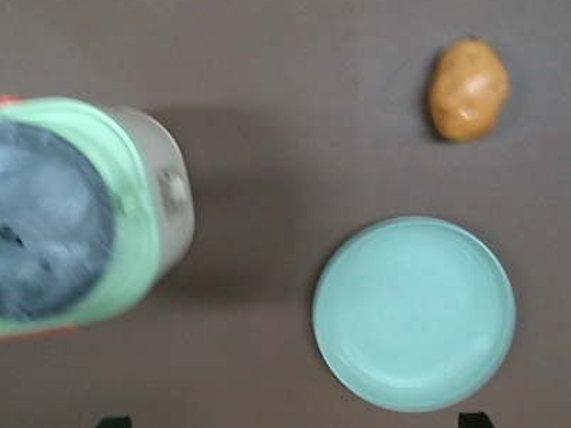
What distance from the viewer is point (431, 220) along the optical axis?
0.526 m

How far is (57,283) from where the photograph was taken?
404 millimetres

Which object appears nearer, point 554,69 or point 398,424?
point 554,69

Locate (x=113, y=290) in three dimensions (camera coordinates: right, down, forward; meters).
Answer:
(-0.125, 0.056, 0.414)

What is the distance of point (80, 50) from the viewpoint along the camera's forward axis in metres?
0.552

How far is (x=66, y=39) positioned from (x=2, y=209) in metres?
0.233

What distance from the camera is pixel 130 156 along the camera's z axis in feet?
1.311

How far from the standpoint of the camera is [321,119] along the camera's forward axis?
54.1 centimetres

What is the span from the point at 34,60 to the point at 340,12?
0.300 metres

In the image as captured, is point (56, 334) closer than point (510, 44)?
No

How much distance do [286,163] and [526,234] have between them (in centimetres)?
25.4

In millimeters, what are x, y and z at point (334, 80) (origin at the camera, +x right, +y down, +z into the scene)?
(49, -130, 535)

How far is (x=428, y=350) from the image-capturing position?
21.95 inches

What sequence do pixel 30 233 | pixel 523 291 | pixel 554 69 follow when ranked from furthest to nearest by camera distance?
pixel 523 291, pixel 554 69, pixel 30 233

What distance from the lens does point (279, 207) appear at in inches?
21.97

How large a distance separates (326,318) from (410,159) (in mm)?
181

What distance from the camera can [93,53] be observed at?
551 millimetres

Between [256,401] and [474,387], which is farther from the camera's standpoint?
[256,401]

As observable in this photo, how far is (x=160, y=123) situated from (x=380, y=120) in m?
0.216

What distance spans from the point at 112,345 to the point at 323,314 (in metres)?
0.228

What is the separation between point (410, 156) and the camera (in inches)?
21.23

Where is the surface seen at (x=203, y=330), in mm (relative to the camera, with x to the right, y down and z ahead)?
(-84, 122, 584)

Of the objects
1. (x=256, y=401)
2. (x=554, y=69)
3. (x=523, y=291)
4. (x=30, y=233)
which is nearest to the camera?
(x=30, y=233)
